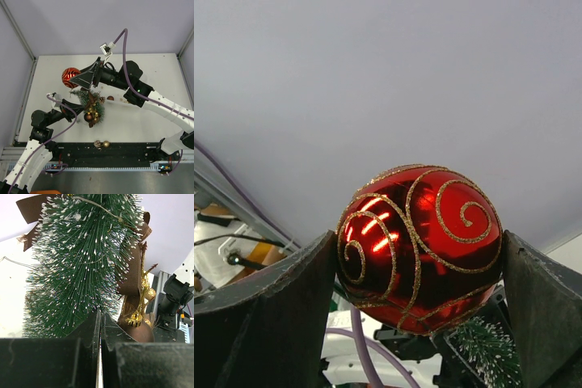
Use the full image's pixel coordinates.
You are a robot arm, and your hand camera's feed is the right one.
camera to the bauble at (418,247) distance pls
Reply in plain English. From the lens, the bauble at (418,247) is about 11.4 centimetres away.
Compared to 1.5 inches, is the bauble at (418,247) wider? Yes.
